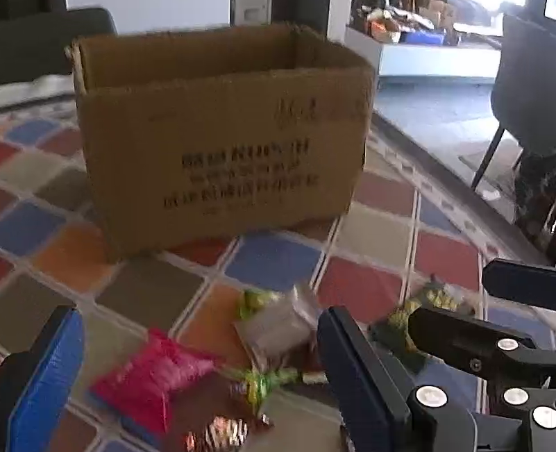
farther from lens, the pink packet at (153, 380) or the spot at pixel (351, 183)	The spot at pixel (351, 183).
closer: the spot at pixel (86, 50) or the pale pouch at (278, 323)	The pale pouch at (278, 323).
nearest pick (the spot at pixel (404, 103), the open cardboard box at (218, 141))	The open cardboard box at (218, 141).
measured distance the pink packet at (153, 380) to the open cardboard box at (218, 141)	16.7 centimetres.
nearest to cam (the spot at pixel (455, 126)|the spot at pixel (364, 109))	The spot at pixel (364, 109).
